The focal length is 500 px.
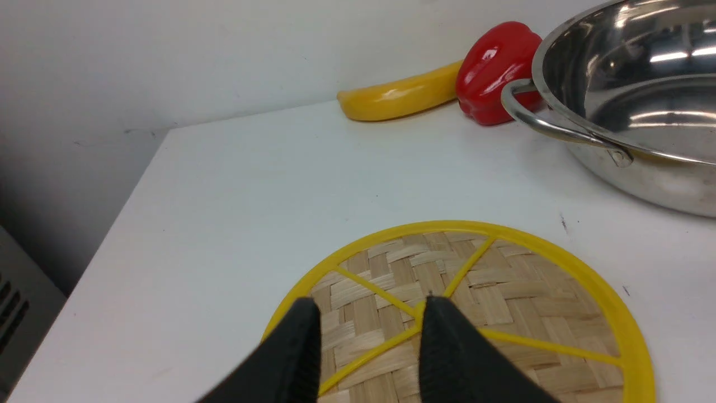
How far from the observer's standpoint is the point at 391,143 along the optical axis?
491 millimetres

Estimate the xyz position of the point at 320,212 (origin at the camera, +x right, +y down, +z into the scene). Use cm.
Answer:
(-3.3, 0.4, 42.4)

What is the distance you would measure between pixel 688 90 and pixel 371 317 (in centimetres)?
37.0

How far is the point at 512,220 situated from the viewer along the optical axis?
373 mm

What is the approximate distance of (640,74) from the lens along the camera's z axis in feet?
1.526

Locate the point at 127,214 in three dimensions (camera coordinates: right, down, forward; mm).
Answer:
(-220, 7, 480)

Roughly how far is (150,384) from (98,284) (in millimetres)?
126

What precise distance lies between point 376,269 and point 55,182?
1.674 ft

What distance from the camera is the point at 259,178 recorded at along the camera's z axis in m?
0.487

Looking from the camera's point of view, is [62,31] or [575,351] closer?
[575,351]

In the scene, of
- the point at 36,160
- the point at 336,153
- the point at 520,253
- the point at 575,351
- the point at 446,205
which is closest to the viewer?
the point at 575,351

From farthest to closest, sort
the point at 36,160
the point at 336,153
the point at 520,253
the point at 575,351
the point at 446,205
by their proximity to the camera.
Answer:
the point at 36,160, the point at 336,153, the point at 446,205, the point at 520,253, the point at 575,351

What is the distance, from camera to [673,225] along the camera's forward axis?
343 millimetres

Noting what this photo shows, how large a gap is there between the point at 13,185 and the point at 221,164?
12.69 inches

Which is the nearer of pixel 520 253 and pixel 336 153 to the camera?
pixel 520 253

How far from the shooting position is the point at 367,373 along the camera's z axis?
0.267 meters

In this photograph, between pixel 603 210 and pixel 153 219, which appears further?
pixel 153 219

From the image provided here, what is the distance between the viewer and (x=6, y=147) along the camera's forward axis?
607 millimetres

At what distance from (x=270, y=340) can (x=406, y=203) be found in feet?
1.064

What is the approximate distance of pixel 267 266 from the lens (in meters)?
0.387

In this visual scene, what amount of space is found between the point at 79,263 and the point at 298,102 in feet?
1.394

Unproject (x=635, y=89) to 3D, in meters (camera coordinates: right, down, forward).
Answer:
(0.251, -0.109, 0.465)

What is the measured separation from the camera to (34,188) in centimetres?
64.9
